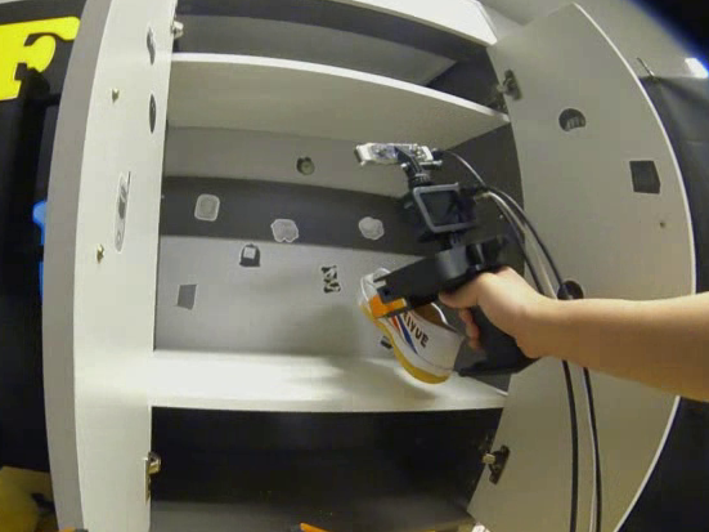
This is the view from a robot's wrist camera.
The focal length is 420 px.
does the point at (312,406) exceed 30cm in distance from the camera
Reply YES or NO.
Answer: YES
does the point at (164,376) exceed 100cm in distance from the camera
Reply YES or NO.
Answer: NO
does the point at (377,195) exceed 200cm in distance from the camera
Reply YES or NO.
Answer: NO
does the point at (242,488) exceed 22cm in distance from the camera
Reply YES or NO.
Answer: YES
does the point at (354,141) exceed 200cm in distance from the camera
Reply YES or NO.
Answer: NO
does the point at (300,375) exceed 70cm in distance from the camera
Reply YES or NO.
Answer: NO
